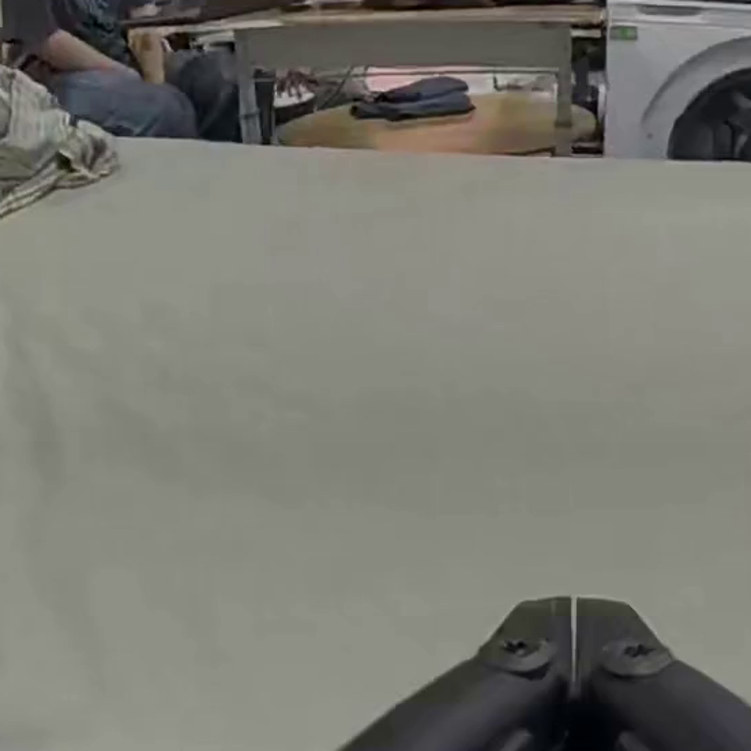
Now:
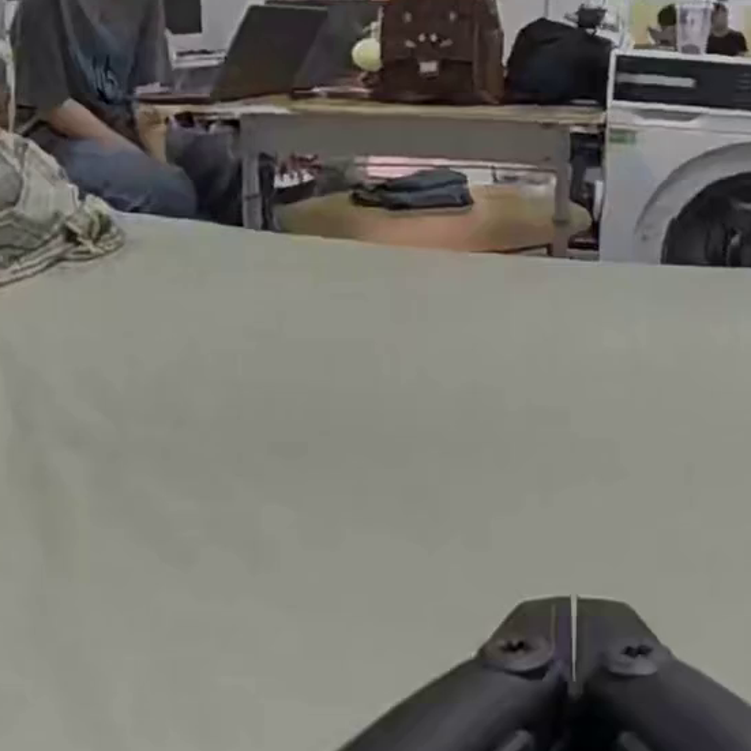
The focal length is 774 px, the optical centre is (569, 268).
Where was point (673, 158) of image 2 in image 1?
[677, 55]
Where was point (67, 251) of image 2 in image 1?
[61, 178]
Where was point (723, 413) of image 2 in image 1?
[738, 307]
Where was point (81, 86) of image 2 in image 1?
[70, 15]
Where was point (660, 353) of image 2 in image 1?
[671, 248]
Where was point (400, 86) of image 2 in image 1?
out of view
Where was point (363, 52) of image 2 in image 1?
out of view
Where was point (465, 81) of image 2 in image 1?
out of view
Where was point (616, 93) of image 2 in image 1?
out of view
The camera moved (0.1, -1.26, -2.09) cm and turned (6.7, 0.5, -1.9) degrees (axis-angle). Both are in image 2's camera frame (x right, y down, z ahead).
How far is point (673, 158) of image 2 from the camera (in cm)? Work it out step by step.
Same point in image 1: (677, 55)
Lens distortion: small
With the camera's turn undone = (677, 55) rotated by (-6.7, -0.5, 1.9) degrees = (673, 153)
Shift in y = 153 - 158 = -5 px, too small to triangulate
Depth by eye ≈ 137.3 cm
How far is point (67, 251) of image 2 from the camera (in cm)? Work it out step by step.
Same point in image 1: (61, 178)
Lens distortion: too large to triangulate
Depth by eye ≈ 86.9 cm
